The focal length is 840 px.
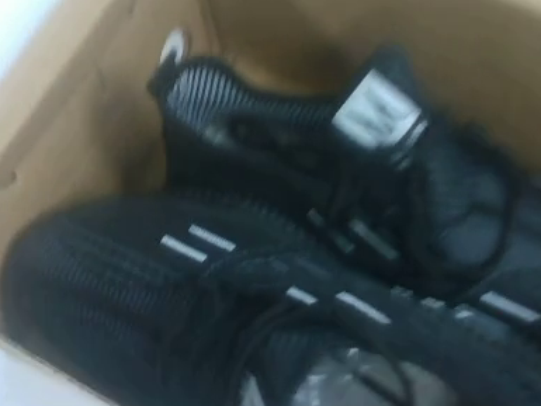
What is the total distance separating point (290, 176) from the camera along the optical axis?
0.39 meters

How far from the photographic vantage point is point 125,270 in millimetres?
361

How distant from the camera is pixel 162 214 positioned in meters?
0.39

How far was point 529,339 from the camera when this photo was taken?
1.206 feet

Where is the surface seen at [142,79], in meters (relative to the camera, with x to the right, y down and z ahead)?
(-0.065, -0.063, 0.435)

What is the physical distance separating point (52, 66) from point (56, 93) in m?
0.01

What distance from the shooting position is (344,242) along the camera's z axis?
0.38 metres

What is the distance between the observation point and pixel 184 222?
1.242ft

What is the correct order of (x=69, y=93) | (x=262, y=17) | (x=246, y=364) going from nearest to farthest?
(x=246, y=364) < (x=69, y=93) < (x=262, y=17)

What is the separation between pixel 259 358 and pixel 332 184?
0.10m

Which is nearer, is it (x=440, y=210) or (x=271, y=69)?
(x=440, y=210)

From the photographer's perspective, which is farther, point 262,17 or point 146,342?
point 262,17

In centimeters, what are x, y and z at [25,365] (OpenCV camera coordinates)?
(-12.9, 8.7, 45.6)

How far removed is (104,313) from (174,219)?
0.172 ft

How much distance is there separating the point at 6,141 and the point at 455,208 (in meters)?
0.20

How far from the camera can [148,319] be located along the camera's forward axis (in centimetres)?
35.1

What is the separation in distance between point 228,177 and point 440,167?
9.7cm

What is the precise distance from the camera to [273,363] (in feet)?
1.05

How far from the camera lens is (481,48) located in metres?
0.39

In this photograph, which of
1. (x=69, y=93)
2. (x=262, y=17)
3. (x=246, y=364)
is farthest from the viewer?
(x=262, y=17)

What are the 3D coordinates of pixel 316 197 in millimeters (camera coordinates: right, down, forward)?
(21, -3, 387)

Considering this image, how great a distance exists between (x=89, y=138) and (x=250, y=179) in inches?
3.31

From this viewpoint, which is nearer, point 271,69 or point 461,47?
point 461,47
